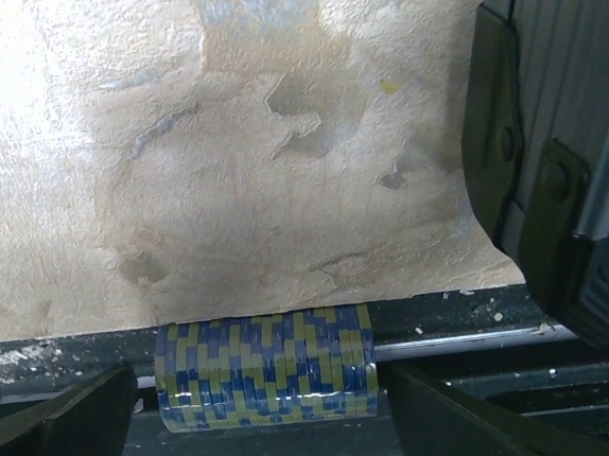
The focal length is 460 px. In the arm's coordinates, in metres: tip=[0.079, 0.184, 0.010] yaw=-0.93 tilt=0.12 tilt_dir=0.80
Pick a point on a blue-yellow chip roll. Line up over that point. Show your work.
Blue-yellow chip roll: pixel (277, 369)
Spot straight below the gripper: (260, 372)
Offset right in the image ≈ 0.005 m
Offset up in the image ≈ 0.006 m
Image right, in the arm's axes = (cos(yaw), sin(yaw)) = (cos(-0.93), sin(-0.93)) = (0.598, -0.802)
Image up, in the arm's axes = (-sin(yaw), cos(yaw)) = (0.802, 0.598)
Move = offset right * image right + offset up * image up = 0.005 * (0.598, -0.802) + 0.006 * (0.802, 0.598) = (0.008, 0.000) m
New position = tip + move = (0.079, 0.184) + (0.008, 0.000) = (0.087, 0.184) m
Distance to move = sqrt(0.008^2 + 0.000^2) = 0.008 m
Lined up before moving (within 0.02 m)? 0.008 < 0.02, so yes
